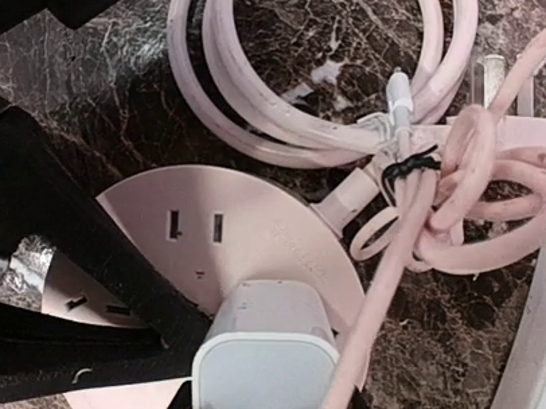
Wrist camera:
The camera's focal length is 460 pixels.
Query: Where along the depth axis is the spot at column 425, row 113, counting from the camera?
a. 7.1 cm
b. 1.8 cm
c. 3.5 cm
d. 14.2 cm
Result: d
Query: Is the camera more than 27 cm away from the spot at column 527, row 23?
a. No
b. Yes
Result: a
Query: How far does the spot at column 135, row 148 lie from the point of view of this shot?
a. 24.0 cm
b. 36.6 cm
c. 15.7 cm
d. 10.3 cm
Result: c
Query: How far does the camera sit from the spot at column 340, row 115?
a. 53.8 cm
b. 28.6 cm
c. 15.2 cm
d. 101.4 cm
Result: c
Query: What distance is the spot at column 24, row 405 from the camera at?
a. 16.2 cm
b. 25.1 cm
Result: a
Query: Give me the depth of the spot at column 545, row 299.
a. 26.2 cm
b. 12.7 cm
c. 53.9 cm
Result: b
